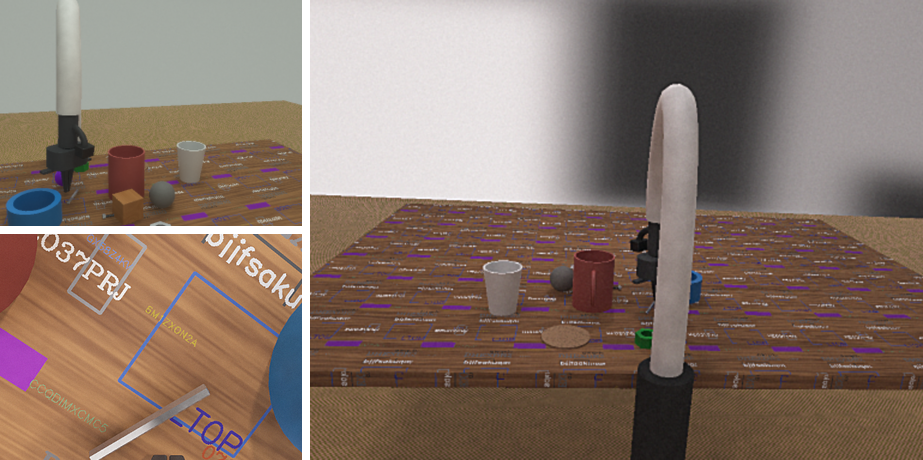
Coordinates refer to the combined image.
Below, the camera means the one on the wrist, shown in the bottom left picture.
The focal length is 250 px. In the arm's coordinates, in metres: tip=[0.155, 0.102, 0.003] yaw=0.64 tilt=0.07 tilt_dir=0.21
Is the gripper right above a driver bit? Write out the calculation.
Driver bit: pixel (148, 423)
Where the gripper would land: (166, 442)
Gap right in the picture: about -0.008 m
Gap up in the picture: about 0.012 m
Picture right, in the arm's axes = (cos(yaw), sin(yaw)) = (cos(0.64), sin(0.64)) = (0.802, 0.597)
Picture up, in the arm's axes = (-sin(yaw), cos(yaw)) = (-0.597, 0.802)
Move = gap right * picture right + gap up * picture up = -0.008 * (0.802, 0.597) + 0.012 * (-0.597, 0.802) = (-0.014, 0.005) m
New position = tip + move = (0.155, 0.102) + (-0.014, 0.005) = (0.141, 0.107) m
Distance to move = sqrt((-0.014)^2 + 0.005^2) = 0.015 m
Lined up (within 0.02 m)? 0.015 < 0.02, so yes
